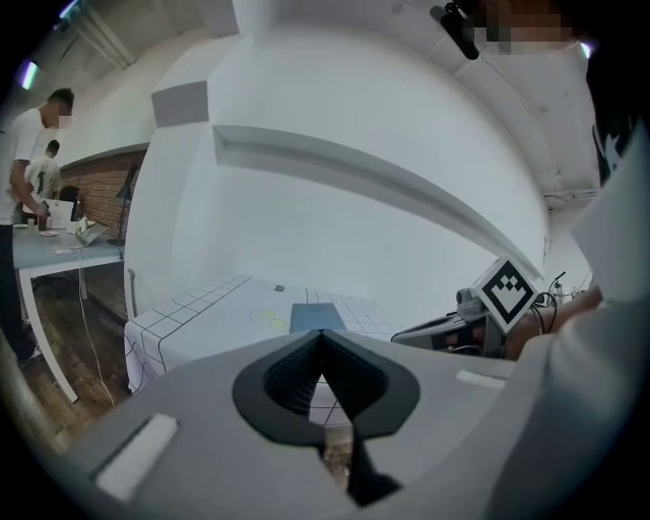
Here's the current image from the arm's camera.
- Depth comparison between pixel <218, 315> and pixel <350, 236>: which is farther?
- Pixel <350, 236>.
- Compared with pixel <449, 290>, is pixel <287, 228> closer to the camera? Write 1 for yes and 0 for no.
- 1
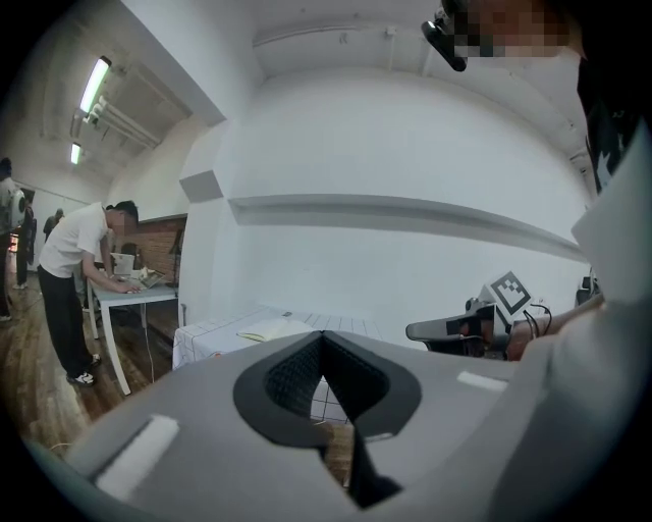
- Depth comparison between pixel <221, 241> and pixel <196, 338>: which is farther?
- Pixel <221, 241>.
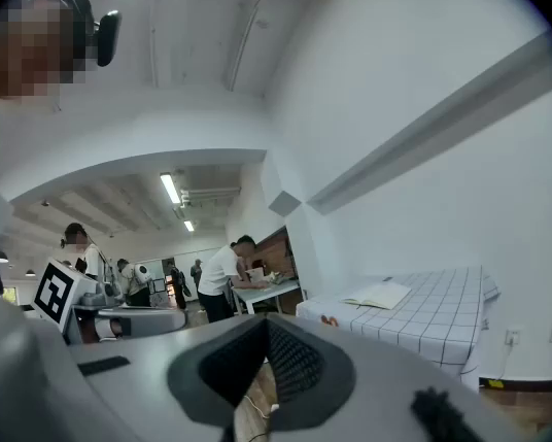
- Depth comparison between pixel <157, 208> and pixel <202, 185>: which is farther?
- Pixel <157, 208>.
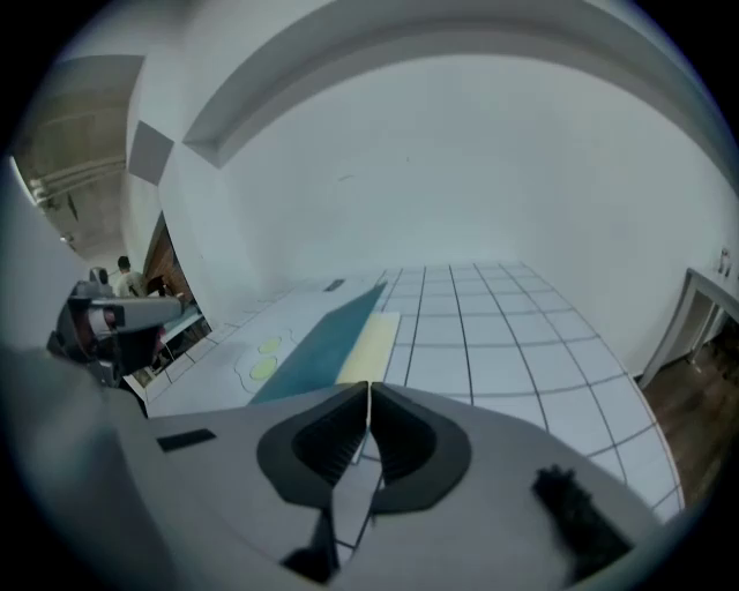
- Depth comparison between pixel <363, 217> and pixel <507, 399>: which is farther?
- Pixel <363, 217>.
